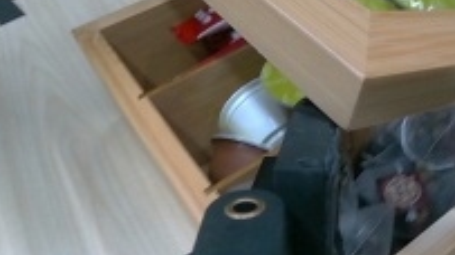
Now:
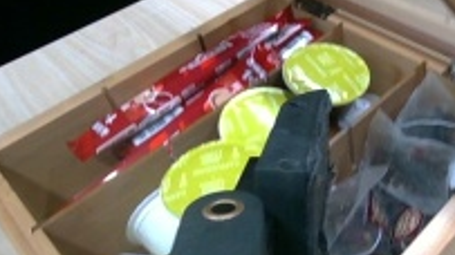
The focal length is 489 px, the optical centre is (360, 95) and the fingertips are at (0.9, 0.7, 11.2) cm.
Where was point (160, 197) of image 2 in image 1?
[255, 88]
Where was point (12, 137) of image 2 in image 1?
[121, 16]
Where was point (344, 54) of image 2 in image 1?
out of view
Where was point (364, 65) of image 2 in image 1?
out of view
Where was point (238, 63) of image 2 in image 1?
out of view
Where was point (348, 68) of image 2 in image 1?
out of view
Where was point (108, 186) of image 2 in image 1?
[207, 71]
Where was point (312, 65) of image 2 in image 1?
out of view
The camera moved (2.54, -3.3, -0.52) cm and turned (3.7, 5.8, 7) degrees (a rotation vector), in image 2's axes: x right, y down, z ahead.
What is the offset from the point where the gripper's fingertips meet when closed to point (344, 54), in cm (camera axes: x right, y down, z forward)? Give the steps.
Same point in image 1: out of view, so can't triangulate
Depth by eye ≈ 30.9 cm
Right of the camera = (x − centre x) × depth / focal length = (344 − 360) × 30.9 / 489 = -1.0 cm
Down from the camera = (y − centre y) × depth / focal length = (54 − 95) × 30.9 / 489 = -2.6 cm
Offset = (right, down, depth) − fingertips = (-1.0, -2.6, 30.9) − (0.9, 0.7, 11.2) = (-1.9, -3.3, 19.7) cm
Would the fingertips close on that exact spot? no
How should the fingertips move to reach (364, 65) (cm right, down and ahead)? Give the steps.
Same point in image 1: out of view, so can't triangulate
Depth by eye ≈ 30.6 cm
Right of the camera = (x − centre x) × depth / focal length = (364 − 360) × 30.6 / 489 = 0.3 cm
Down from the camera = (y − centre y) × depth / focal length = (65 − 95) × 30.6 / 489 = -1.9 cm
Offset = (right, down, depth) − fingertips = (0.3, -1.9, 30.6) − (0.9, 0.7, 11.2) = (-0.6, -2.6, 19.4) cm
Would the fingertips close on that exact spot? no
